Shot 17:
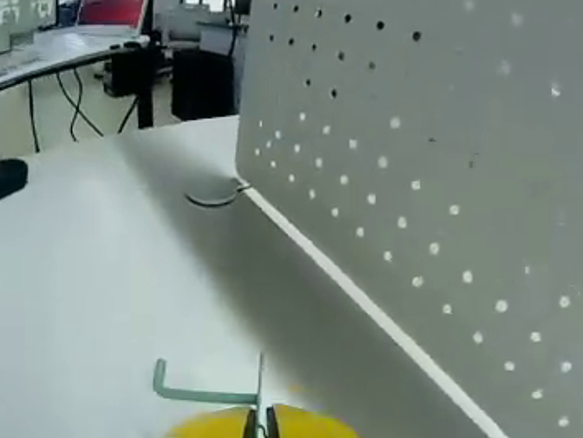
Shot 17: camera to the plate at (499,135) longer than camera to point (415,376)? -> no
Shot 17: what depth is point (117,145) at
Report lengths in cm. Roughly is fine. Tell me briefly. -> 40 centimeters from the camera.
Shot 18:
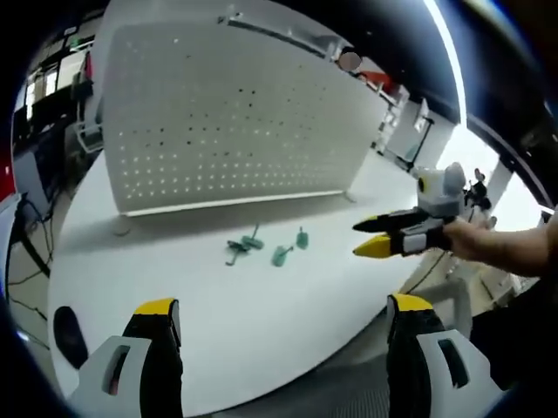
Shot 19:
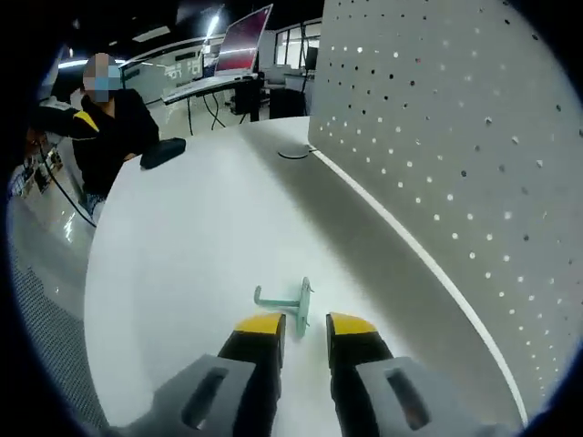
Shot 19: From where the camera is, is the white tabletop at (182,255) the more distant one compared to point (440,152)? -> yes
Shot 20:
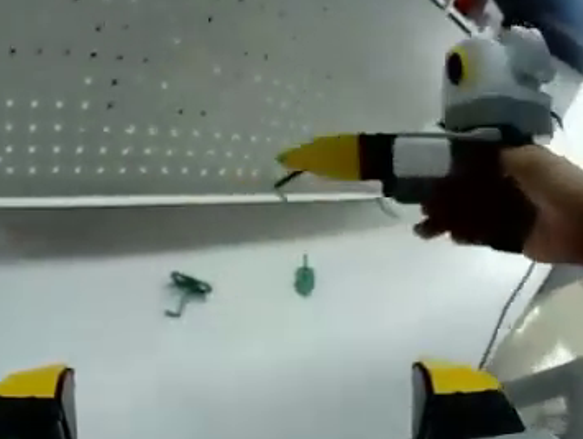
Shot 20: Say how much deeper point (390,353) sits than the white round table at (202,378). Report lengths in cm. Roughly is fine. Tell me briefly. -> The gap is 12 centimeters.
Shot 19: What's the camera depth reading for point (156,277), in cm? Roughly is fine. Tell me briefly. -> 14 centimeters, roughly.
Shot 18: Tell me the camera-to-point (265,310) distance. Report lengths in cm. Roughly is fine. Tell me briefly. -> Somewhere near 26 centimeters.
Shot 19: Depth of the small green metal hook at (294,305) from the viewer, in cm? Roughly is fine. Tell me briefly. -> Close to 14 centimeters.
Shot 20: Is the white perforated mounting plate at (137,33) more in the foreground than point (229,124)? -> yes
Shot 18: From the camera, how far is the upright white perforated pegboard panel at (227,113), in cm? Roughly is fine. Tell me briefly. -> Depth: 28 centimeters.
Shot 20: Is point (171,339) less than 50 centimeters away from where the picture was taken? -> yes
